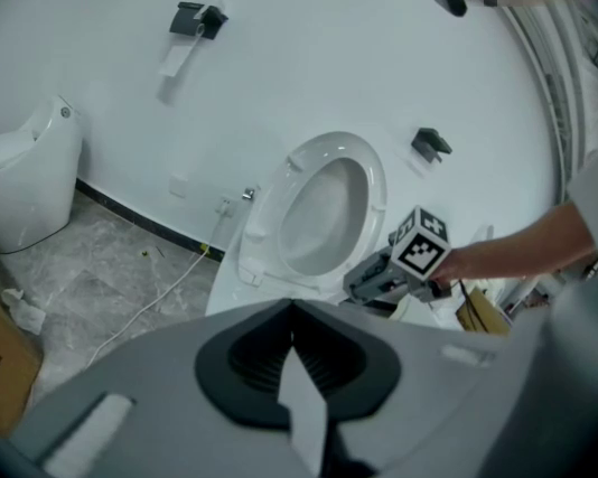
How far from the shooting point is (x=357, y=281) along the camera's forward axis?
328 mm

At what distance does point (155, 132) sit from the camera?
0.518m

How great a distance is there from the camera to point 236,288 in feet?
1.349

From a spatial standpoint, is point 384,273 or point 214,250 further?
point 214,250

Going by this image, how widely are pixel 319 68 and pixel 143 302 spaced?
47.33 inches

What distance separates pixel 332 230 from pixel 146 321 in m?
0.785

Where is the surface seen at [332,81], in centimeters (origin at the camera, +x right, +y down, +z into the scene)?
(14.3, -61.7, 49.6)

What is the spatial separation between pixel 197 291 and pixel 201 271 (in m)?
0.127

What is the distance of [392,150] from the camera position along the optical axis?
669mm

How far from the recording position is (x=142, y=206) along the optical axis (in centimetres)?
70.2

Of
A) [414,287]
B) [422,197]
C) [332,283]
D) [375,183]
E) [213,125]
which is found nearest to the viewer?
[414,287]

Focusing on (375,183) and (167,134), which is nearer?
(375,183)

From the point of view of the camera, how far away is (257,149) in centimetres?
62.5

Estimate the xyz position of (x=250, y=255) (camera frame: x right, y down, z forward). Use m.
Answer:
(-0.121, 0.043, 0.413)

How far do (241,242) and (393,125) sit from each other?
2.602 ft

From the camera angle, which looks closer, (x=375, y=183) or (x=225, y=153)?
(x=375, y=183)

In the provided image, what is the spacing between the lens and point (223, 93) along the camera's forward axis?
1.586 feet

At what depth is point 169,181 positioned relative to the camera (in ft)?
2.144

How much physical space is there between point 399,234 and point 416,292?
11.2 cm

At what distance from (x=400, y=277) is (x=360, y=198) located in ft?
0.792

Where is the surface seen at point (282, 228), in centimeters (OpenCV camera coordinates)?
(-4.4, -2.7, 45.0)

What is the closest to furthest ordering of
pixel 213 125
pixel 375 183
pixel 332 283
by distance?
1. pixel 375 183
2. pixel 332 283
3. pixel 213 125

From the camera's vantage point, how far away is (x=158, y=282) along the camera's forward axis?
638 mm
